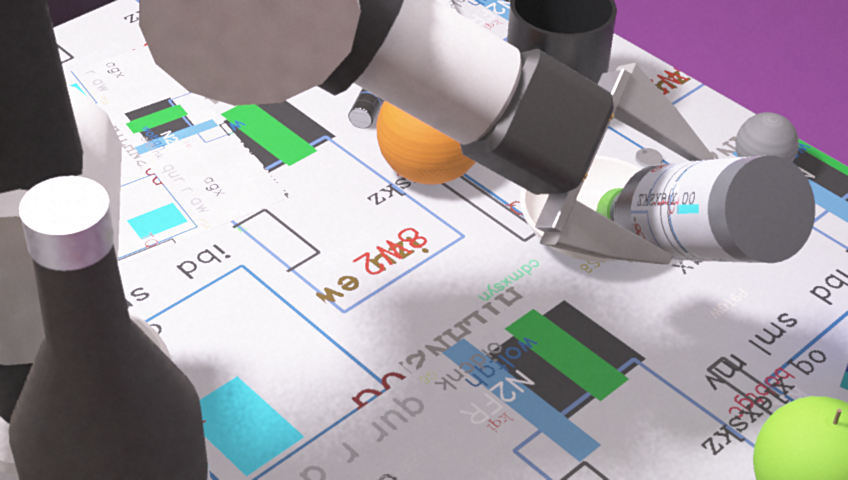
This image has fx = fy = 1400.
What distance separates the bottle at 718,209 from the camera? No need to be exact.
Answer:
From the look of it, the bottle at 718,209 is 680 mm from the camera.
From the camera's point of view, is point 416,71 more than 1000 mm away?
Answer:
No.
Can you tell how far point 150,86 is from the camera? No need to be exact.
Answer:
The depth of point 150,86 is 1031 mm.
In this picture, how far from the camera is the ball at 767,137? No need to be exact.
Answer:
From the viewpoint of this photo, the ball at 767,137 is 948 mm away.
